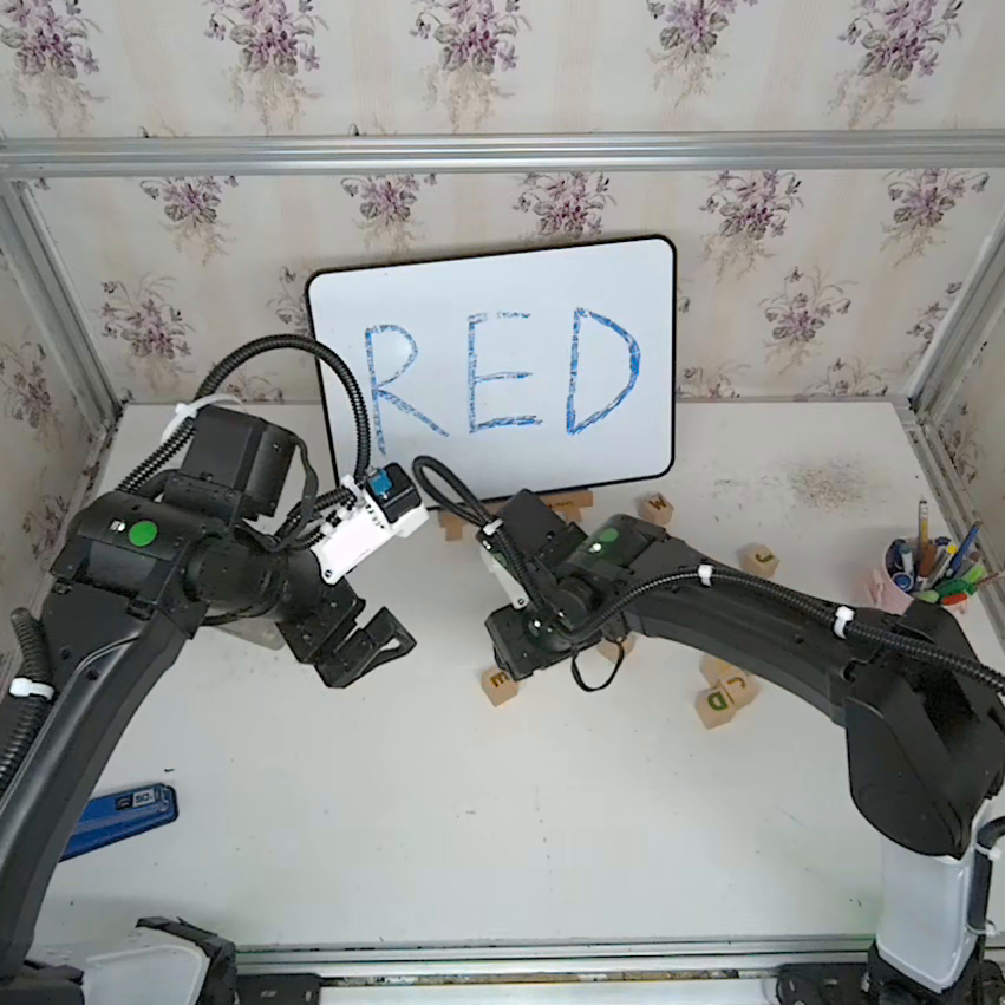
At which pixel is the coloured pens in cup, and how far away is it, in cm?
(932, 570), 92.8 cm
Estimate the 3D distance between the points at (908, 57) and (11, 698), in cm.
101.5
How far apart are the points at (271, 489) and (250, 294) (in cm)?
64.1
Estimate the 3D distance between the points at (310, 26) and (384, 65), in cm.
8.3
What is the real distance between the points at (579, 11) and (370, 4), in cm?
21.3
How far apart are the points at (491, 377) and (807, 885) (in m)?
0.61
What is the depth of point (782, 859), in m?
0.84
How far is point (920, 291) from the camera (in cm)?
114.0
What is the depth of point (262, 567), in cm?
56.9
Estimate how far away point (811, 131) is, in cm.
98.1
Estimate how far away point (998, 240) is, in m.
1.07
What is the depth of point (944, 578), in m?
0.93
